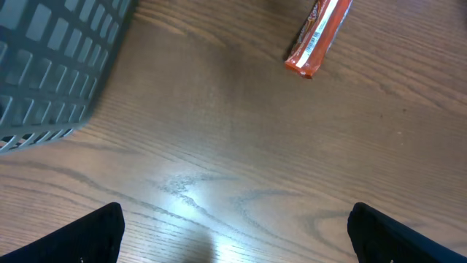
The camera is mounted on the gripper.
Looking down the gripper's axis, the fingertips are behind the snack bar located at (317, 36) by 281 millimeters.
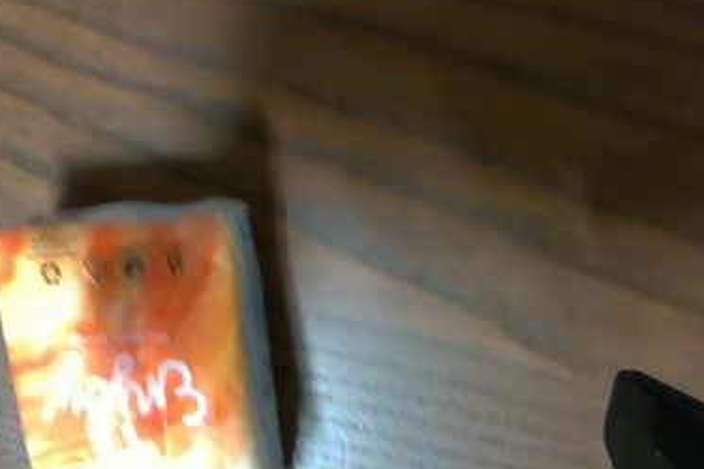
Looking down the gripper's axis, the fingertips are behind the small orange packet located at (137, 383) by 21 millimeters.
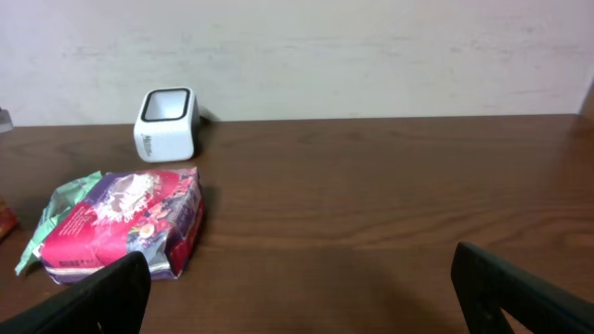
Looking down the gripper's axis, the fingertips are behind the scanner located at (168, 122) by 375 millimeters.
